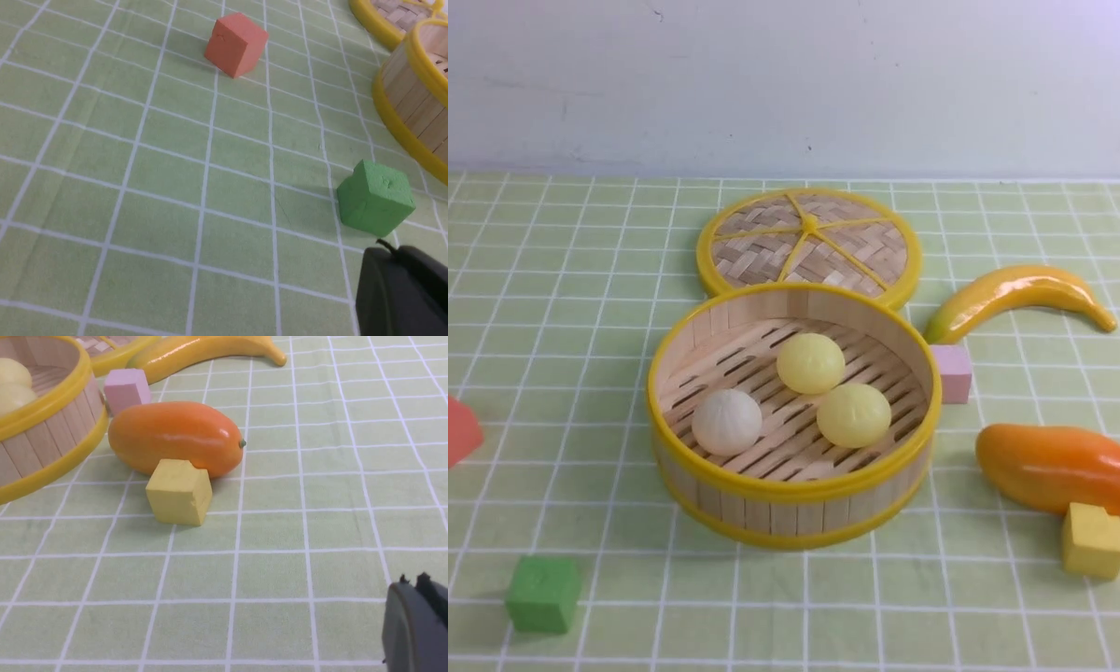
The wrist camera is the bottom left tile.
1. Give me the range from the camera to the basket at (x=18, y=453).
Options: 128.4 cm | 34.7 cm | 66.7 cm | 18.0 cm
34.7 cm
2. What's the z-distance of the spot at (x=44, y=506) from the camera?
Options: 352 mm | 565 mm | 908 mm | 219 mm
352 mm
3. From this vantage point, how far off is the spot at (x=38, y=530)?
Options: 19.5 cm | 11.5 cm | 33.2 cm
33.2 cm
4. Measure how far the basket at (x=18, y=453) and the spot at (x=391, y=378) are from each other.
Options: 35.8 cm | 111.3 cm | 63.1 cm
35.8 cm
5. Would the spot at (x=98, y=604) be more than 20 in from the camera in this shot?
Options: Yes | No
No
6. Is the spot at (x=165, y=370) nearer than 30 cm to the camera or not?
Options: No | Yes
No
